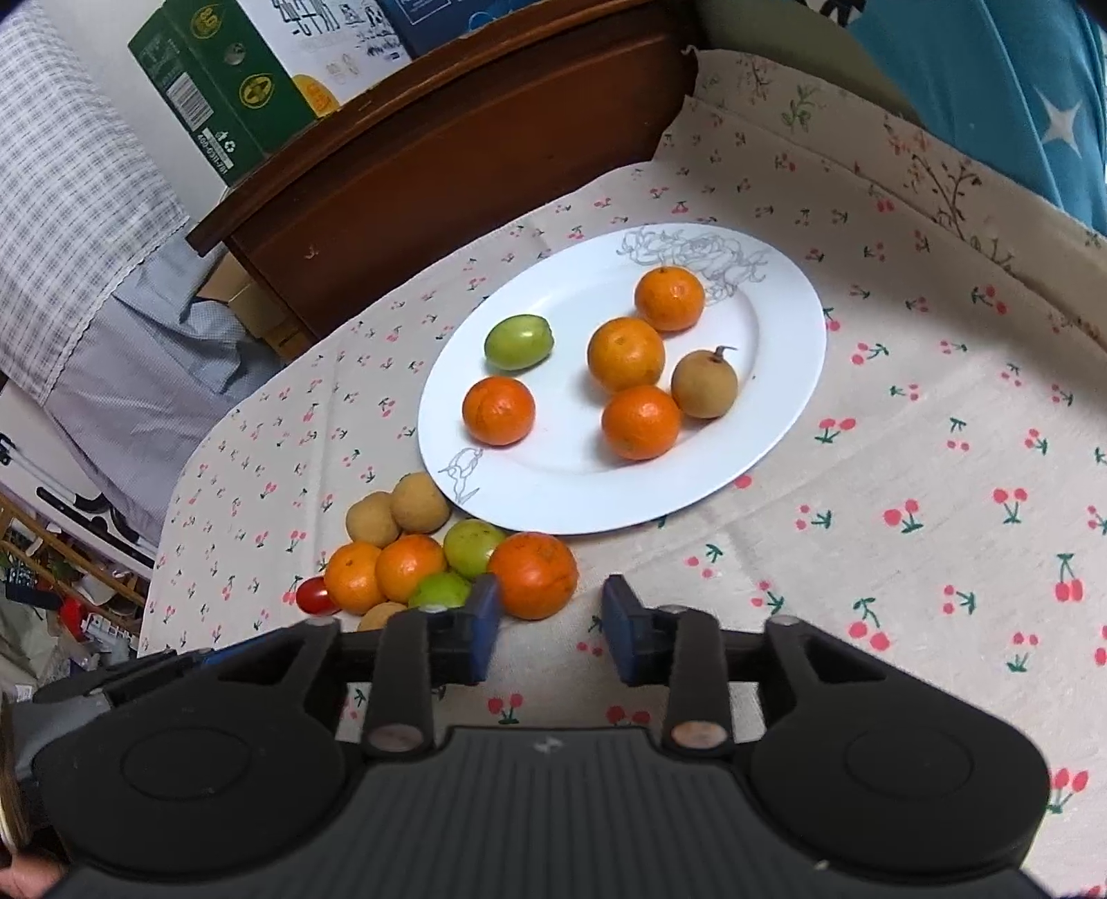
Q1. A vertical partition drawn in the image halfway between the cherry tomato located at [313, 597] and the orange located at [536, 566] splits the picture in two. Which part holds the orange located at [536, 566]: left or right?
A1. right

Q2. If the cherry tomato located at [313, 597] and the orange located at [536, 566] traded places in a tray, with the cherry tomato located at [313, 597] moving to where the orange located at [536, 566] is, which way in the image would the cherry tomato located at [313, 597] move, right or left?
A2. right

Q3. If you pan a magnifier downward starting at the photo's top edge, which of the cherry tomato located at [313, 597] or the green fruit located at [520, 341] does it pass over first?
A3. the green fruit

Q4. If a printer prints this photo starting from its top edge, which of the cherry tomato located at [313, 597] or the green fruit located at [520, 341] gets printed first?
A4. the green fruit

